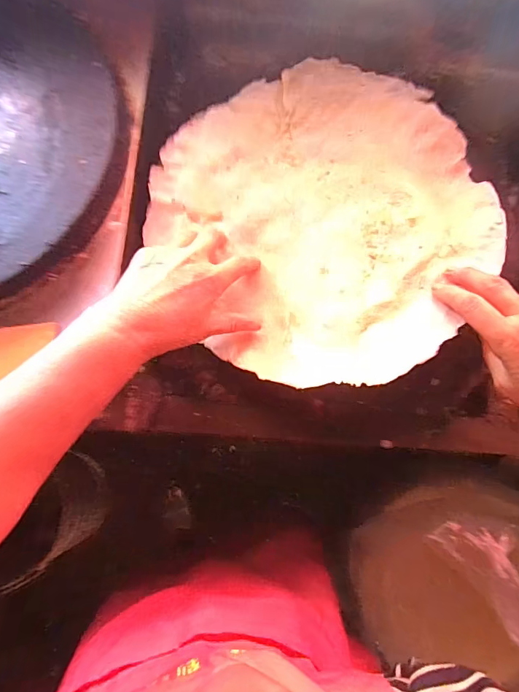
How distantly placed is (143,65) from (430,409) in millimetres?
518

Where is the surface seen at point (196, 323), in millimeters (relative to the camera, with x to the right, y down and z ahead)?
(-52, -19, 344)

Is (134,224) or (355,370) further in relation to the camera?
(134,224)

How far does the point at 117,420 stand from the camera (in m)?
0.447

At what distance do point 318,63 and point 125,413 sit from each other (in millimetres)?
436

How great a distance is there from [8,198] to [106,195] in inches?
3.52

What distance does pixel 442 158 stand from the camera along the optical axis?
1.423 feet

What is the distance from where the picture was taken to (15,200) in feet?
1.318

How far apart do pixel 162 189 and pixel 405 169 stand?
0.256 meters

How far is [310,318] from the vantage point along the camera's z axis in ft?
1.292

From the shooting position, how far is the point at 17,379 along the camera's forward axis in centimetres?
27.7

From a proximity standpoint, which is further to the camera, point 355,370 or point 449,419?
point 449,419

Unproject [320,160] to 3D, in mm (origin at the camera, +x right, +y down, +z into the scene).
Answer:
(65, -197, 442)

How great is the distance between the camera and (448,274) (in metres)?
0.385

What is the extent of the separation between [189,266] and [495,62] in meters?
0.546

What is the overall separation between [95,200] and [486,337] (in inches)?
14.96

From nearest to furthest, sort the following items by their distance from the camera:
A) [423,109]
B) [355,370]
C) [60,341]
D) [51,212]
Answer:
[60,341] → [355,370] → [51,212] → [423,109]

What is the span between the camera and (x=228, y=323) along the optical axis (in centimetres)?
37.0

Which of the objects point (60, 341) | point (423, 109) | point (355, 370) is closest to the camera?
point (60, 341)

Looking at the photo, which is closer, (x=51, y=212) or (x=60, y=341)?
(x=60, y=341)

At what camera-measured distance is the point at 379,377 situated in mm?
350

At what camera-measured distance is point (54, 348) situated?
295mm

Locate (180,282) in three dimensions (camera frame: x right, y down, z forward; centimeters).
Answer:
(-6.4, -5.1, 33.4)
